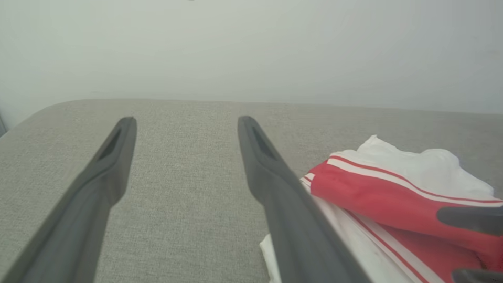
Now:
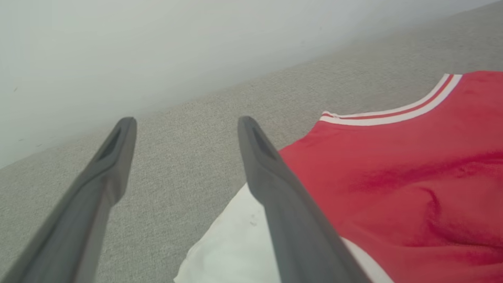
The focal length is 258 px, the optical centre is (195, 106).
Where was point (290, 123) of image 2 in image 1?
[302, 132]
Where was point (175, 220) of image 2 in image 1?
[193, 155]
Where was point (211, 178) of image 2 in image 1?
[227, 142]
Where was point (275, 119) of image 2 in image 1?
[292, 127]
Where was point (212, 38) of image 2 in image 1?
[267, 62]
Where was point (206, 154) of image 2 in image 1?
[230, 130]
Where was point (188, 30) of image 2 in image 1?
[251, 50]
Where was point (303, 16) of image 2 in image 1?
[352, 70]
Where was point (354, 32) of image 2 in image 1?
[396, 101]
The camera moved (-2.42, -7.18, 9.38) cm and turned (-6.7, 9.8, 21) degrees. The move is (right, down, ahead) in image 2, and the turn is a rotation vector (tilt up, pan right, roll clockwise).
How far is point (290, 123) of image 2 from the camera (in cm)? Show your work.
Same point in image 1: (302, 132)
Lens distortion: small
Corrected for the turn = (302, 132) rotated by (6.7, -9.8, -21) degrees = (251, 72)
Disparity in y = 72 - 123 = -51 px
Pixels from centre = 72 - 106 = -34 px
Depth = (focal length * move down - pixels from centre * move ahead) / disparity = (258 * (-7.18) - (-34) * 9.38) / (-51) = (-1852.44 - (-318.92)) / (-51) = -1533.52 / (-51) = 30.1 cm
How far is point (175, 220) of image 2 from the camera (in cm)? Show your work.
Same point in image 1: (193, 155)
Lens distortion: small
Corrected for the turn = (193, 155) rotated by (6.7, -9.8, -21) degrees = (162, 131)
Disparity in y = 131 - 220 = -89 px
Pixels from centre = 131 - 106 = 25 px
Depth = (focal length * move down - pixels from centre * move ahead) / disparity = (258 * (-7.18) - 25 * 9.38) / (-89) = (-1852.44 - 234.5) / (-89) = -2086.94 / (-89) = 23.4 cm
